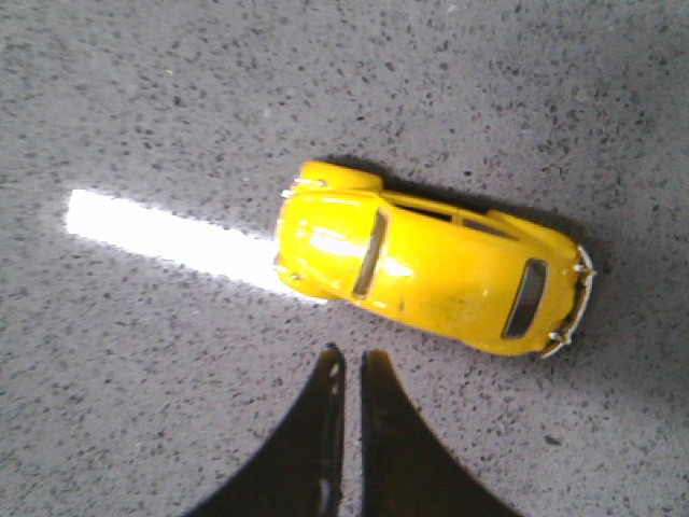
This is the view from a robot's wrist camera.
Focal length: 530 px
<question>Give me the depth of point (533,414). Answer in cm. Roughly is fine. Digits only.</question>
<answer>20</answer>
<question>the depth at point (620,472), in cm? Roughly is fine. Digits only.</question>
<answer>19</answer>
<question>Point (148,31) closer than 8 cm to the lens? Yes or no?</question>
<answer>No</answer>
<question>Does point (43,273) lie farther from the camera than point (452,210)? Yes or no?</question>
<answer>Yes</answer>
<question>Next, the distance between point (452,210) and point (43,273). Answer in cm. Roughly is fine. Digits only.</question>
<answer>17</answer>
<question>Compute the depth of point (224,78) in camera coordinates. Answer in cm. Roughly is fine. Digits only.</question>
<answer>20</answer>
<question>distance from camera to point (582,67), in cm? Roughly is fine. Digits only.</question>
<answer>18</answer>
